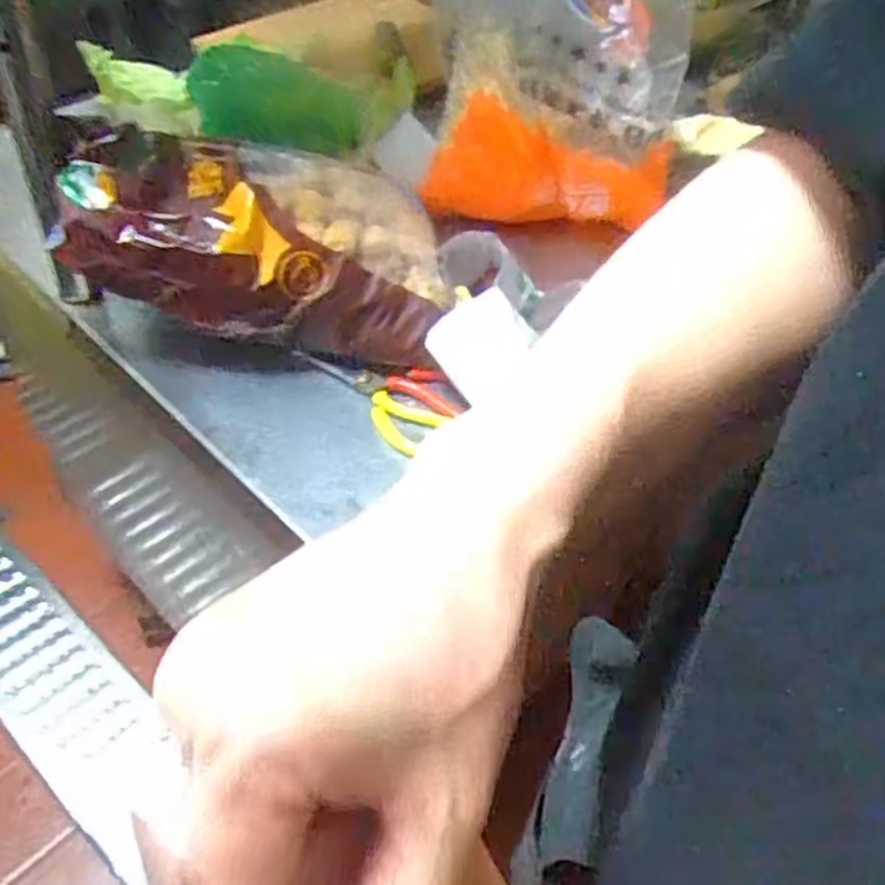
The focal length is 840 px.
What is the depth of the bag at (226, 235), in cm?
72.3
